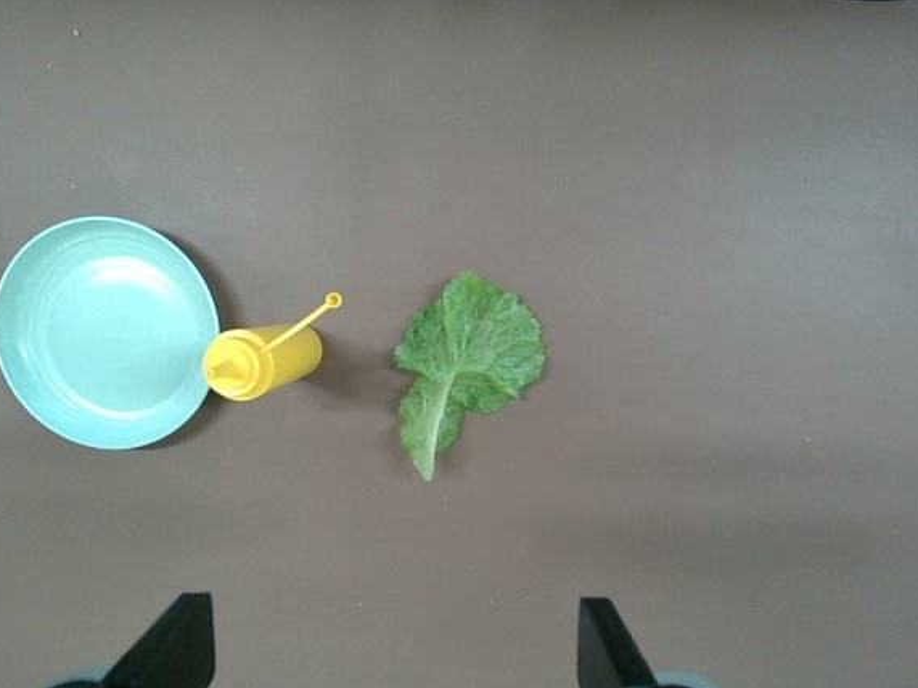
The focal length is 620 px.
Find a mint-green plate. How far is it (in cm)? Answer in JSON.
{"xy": [105, 314], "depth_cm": 54.3}
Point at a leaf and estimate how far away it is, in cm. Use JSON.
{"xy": [473, 349], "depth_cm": 52.6}
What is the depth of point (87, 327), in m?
0.545
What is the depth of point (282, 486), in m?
0.566
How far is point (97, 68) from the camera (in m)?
0.524
